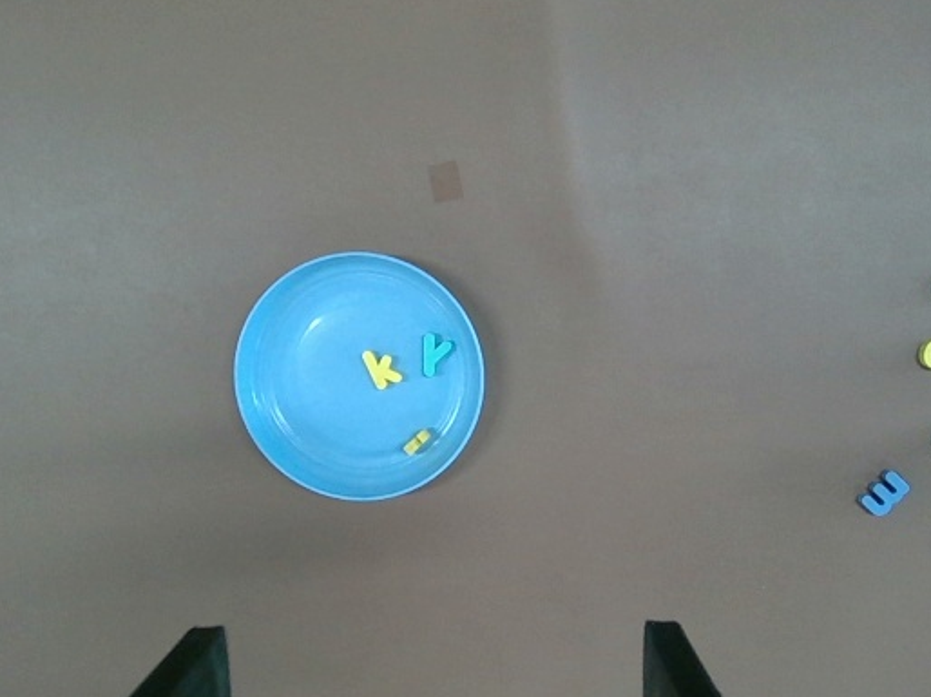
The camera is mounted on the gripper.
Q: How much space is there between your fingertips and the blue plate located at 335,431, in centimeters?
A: Around 42.6 cm.
